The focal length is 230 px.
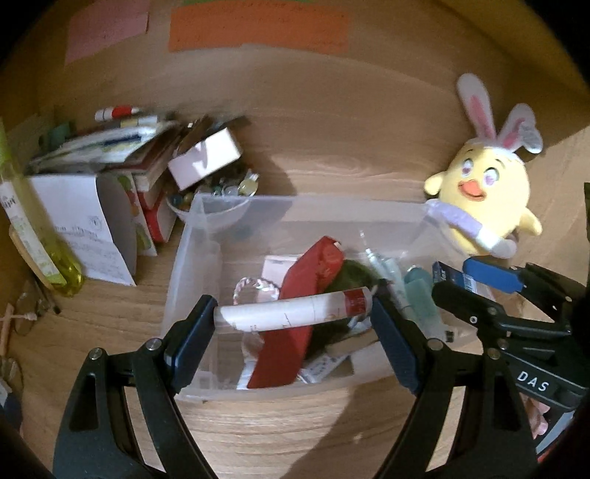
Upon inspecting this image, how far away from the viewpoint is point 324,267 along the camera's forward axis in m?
0.171

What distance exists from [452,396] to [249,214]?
277mm

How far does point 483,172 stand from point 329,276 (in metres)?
0.264

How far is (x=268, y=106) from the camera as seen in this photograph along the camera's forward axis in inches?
9.50

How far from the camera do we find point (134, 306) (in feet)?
0.596

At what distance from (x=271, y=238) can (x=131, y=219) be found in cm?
15.1

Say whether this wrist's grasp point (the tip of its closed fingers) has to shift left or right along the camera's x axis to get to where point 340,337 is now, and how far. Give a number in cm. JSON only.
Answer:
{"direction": "right", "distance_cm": 3.5}

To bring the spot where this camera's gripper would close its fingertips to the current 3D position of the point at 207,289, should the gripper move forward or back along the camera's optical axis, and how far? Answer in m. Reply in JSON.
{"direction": "forward", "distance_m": 0.054}

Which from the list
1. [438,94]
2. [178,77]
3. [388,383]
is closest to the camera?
[388,383]

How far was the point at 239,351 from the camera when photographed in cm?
17.2

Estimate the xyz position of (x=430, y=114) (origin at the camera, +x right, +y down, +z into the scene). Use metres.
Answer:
(0.202, -0.187, 0.258)

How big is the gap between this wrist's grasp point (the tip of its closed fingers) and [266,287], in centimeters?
7.4

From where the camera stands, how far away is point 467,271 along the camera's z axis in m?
0.151

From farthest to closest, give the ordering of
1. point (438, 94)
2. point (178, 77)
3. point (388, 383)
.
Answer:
point (438, 94), point (178, 77), point (388, 383)

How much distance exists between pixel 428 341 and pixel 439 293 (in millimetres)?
73

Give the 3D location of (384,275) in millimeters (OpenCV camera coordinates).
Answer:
(95, 39, 229)

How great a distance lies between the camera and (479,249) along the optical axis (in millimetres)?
235

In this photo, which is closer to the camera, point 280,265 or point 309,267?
point 309,267

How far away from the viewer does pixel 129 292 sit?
19.1 centimetres

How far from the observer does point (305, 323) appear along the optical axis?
0.111m

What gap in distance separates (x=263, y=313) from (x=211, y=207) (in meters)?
0.128

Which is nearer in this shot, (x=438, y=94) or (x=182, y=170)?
(x=182, y=170)

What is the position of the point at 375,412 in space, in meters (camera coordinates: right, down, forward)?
(0.067, 0.146, 0.140)

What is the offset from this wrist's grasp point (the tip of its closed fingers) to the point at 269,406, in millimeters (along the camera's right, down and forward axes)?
(-20, 96, 11)

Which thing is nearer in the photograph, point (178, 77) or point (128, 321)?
point (128, 321)

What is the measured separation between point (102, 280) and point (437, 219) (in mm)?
396

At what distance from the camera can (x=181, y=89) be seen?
8.01 inches
